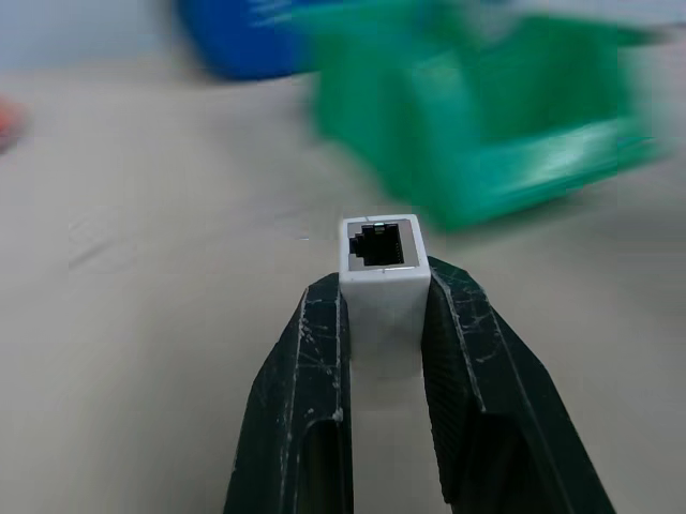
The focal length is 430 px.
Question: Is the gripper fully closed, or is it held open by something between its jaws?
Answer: Held partly open by an object

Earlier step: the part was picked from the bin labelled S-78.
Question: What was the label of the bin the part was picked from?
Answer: The part was picked from the bin labelled S-78.

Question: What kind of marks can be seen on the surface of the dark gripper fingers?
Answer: Scratches

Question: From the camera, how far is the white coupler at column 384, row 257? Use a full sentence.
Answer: From the viewpoint of this photo, the white coupler at column 384, row 257 is 9.3 cm away.

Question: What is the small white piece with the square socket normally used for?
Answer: It is normally used to connect network cables.

